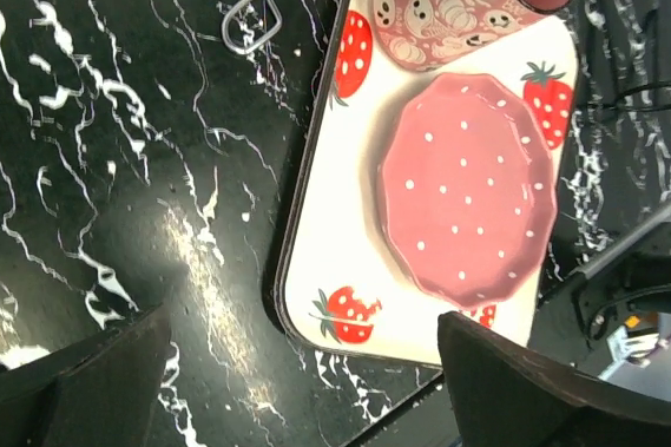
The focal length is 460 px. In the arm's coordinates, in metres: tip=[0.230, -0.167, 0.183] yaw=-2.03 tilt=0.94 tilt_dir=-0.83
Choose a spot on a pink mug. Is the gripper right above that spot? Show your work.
Pink mug: pixel (432, 15)
Spot straight below the gripper: (190, 284)
Error right in the picture ≈ 0.141 m
Error up in the picture ≈ 0.179 m
Picture right, in the arm's axes = (cos(yaw), sin(yaw)) = (cos(-2.03), sin(-2.03)) = (-0.443, -0.896)
Picture up, in the arm's axes = (-sin(yaw), cos(yaw)) = (0.896, -0.443)
Move = error right × picture right + error up × picture up = 0.141 × (-0.443, -0.896) + 0.179 × (0.896, -0.443) = (0.098, -0.206) m
Target = tip + move = (0.230, -0.167) + (0.098, -0.206) = (0.328, -0.373) m
Distance to move = √(0.098² + (-0.206)²) = 0.228 m
Lined up (within 0.02 m)? 0.228 ≥ 0.02, so no
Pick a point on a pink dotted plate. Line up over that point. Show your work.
Pink dotted plate: pixel (466, 172)
Spot straight below the gripper: (190, 284)
Error right in the picture ≈ 0.229 m
Error up in the picture ≈ 0.091 m
Picture right, in the arm's axes = (cos(yaw), sin(yaw)) = (cos(-2.03), sin(-2.03)) = (-0.443, -0.896)
Picture up, in the arm's axes = (-sin(yaw), cos(yaw)) = (0.896, -0.443)
Move = error right × picture right + error up × picture up = 0.229 × (-0.443, -0.896) + 0.091 × (0.896, -0.443) = (-0.020, -0.245) m
Target = tip + move = (0.230, -0.167) + (-0.020, -0.245) = (0.210, -0.412) m
Distance to move = √((-0.020)² + (-0.245)²) = 0.246 m
Lined up to begin with (within 0.02 m)? 0.246 ≥ 0.02, so no
